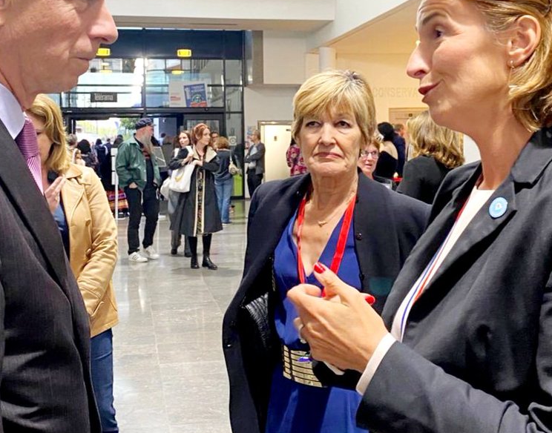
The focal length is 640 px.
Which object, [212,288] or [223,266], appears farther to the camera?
[223,266]

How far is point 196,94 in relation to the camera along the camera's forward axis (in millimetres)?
17051

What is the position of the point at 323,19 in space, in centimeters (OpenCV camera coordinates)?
(104, -428, 1378)

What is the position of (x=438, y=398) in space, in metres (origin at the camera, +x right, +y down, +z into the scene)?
(0.23, 0.26, 0.96)

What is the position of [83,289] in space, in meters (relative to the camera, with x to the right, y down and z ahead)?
(-0.78, 0.29, 2.60)

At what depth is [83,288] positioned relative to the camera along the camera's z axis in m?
2.60

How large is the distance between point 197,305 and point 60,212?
375 centimetres

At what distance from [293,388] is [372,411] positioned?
3.11 ft

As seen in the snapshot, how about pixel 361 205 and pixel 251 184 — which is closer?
pixel 361 205

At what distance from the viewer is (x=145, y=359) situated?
186 inches

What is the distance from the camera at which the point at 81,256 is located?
107 inches

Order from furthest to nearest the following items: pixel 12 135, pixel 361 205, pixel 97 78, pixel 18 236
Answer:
pixel 97 78, pixel 361 205, pixel 12 135, pixel 18 236

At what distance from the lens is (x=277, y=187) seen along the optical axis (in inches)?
88.5

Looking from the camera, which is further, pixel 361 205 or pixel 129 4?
pixel 129 4

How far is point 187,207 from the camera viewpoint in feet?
26.8

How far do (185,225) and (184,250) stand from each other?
1.43 m

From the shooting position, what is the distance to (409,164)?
383 centimetres

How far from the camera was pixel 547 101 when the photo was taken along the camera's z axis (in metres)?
1.05

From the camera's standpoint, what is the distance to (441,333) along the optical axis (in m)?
1.03

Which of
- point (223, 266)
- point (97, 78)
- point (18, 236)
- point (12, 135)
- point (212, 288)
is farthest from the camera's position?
point (97, 78)

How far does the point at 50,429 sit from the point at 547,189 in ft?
2.66

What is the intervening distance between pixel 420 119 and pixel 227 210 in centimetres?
795

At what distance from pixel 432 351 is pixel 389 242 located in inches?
39.2
